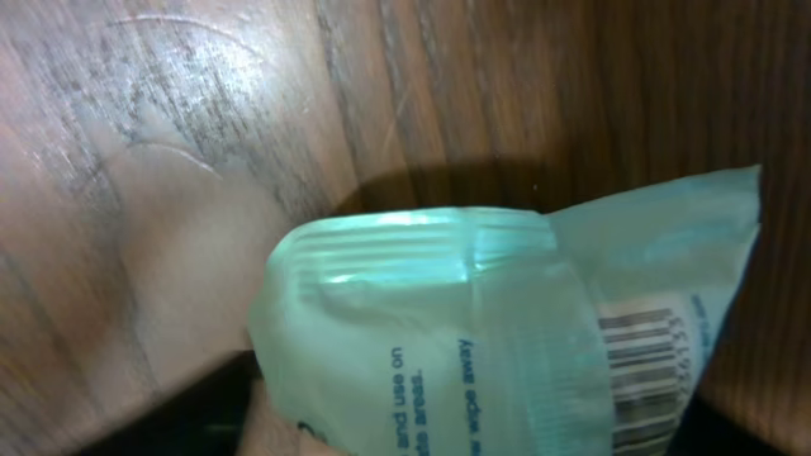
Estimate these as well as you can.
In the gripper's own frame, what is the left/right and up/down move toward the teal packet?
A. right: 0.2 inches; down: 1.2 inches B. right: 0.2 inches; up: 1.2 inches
B.

